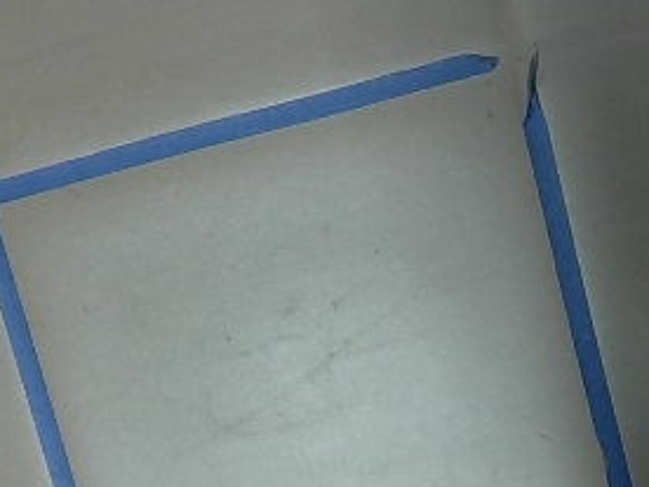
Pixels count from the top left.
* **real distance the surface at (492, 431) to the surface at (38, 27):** 26 centimeters
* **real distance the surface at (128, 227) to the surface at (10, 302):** 6 centimeters
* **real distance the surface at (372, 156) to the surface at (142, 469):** 17 centimeters
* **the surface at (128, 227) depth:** 49 centimeters
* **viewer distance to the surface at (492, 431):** 46 centimeters
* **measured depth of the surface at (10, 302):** 50 centimeters
